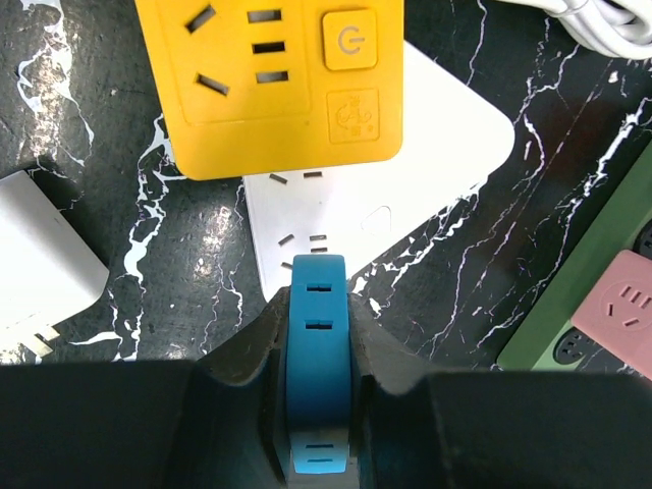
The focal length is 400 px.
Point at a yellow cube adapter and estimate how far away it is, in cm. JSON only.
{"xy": [272, 86], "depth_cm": 9.6}
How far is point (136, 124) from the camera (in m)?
0.168
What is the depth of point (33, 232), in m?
0.147
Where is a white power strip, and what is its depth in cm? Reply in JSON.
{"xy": [349, 211], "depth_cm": 17.4}
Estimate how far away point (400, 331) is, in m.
0.269
